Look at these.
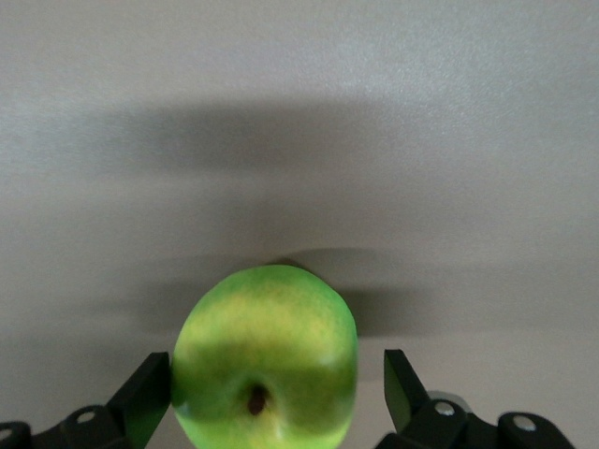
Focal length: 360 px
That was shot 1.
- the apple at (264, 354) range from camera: 12.8 centimeters.
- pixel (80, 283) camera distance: 19.2 centimeters.
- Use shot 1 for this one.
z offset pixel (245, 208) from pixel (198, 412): 4.2 centimeters.
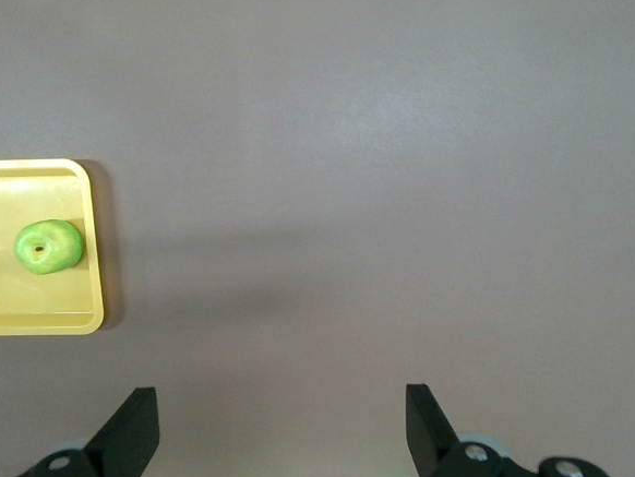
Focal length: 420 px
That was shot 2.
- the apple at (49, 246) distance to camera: 57.1 centimeters.
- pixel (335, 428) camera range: 68.1 centimeters.
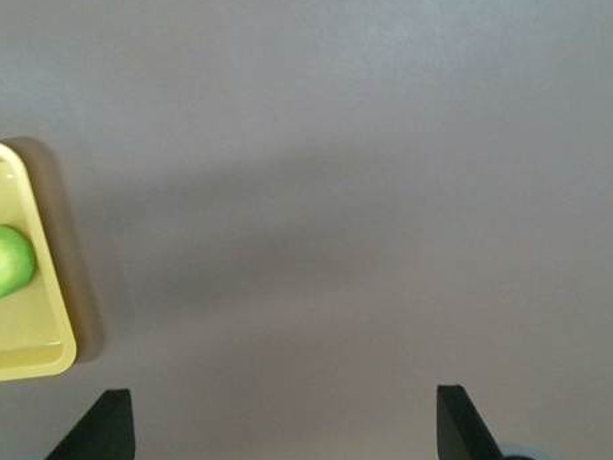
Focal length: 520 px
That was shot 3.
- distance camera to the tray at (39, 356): 59.7 centimeters.
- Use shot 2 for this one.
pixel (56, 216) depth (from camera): 62.7 centimeters.
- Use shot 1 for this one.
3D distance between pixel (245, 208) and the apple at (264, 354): 7.2 centimeters.
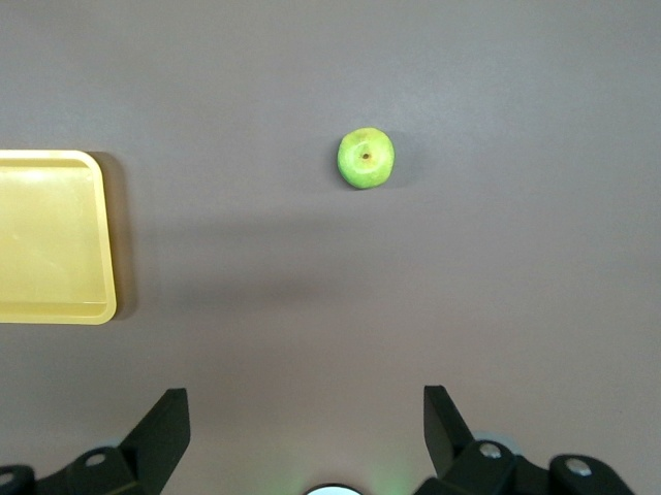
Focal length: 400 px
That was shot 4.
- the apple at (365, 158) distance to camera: 51.1 centimeters.
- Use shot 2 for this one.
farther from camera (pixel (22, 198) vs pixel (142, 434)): Pixel (22, 198).
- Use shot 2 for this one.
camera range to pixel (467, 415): 67.3 centimeters.
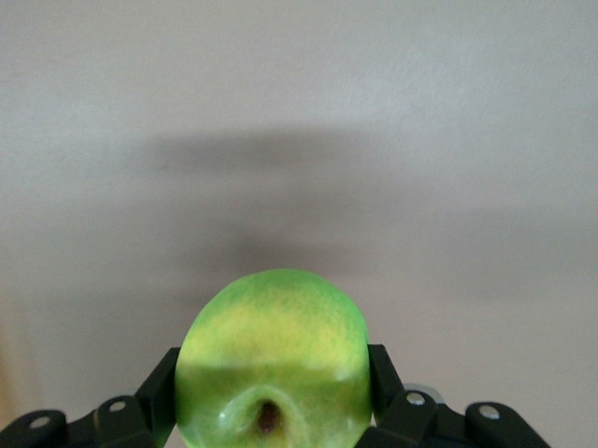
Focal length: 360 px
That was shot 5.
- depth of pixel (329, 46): 26.8 centimeters.
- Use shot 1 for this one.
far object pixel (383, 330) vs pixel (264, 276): Pixel (383, 330).
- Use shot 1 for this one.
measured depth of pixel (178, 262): 18.4 centimeters.
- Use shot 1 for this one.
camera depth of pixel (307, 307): 13.9 centimeters.
